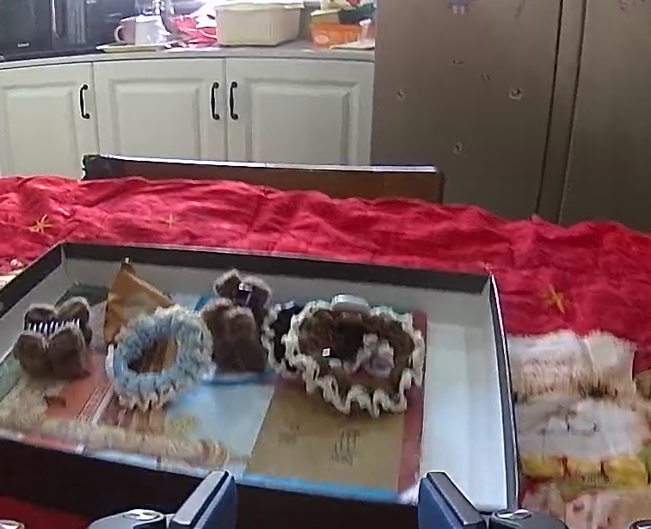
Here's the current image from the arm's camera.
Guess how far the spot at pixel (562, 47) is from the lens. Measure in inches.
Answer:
approx. 49.5 inches
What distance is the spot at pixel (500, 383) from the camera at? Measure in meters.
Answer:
approx. 0.321 meters
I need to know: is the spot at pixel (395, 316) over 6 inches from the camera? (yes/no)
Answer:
yes
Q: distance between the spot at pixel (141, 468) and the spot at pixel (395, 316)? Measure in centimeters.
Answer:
approx. 17.4 centimeters
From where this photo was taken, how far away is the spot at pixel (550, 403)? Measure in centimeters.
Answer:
approx. 34.6 centimeters
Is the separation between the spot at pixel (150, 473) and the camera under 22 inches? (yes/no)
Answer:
yes
